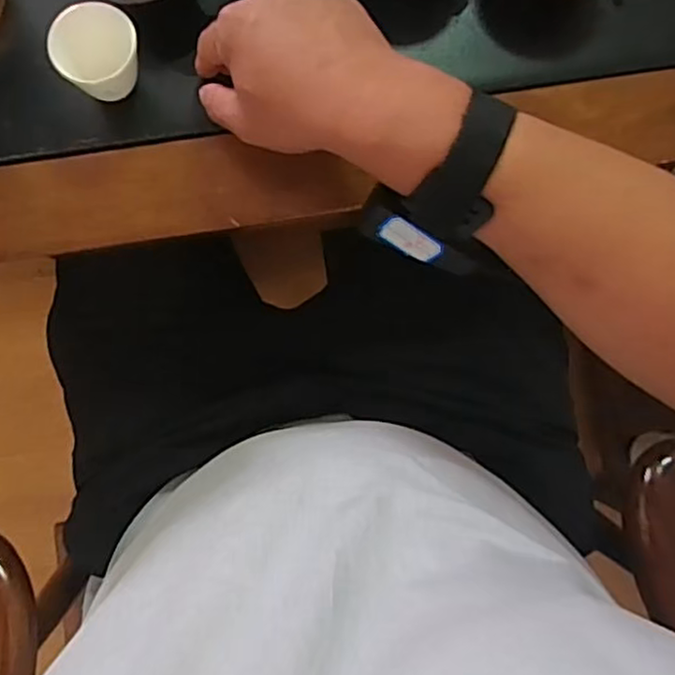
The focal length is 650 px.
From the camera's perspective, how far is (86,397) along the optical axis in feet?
1.887

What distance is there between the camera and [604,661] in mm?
264

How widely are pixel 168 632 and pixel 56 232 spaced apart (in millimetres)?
259

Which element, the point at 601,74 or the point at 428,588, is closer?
the point at 428,588

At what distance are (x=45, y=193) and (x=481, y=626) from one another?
350mm

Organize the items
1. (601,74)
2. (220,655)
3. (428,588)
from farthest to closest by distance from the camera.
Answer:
(601,74) > (428,588) > (220,655)

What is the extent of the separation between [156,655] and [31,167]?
0.302m

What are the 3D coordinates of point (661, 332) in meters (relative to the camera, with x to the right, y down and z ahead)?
(0.143, -0.005, 0.309)

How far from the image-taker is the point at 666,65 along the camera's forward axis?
1.511ft

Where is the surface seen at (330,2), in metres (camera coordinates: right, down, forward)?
(-0.004, -0.184, 0.335)

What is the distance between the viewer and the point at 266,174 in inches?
17.00

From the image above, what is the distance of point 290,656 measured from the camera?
0.919 ft

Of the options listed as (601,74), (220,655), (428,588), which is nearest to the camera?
(220,655)

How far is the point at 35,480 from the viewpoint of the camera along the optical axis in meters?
1.089

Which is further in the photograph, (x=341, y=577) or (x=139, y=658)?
(x=341, y=577)

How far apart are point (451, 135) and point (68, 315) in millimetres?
406

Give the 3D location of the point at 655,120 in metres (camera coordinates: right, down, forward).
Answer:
(0.220, -0.155, 0.461)

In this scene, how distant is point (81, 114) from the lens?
0.417m

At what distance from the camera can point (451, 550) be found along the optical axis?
353 mm

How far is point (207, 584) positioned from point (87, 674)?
0.060 m

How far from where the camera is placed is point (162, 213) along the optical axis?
423 mm

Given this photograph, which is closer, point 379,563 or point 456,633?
point 456,633

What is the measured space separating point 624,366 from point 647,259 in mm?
64
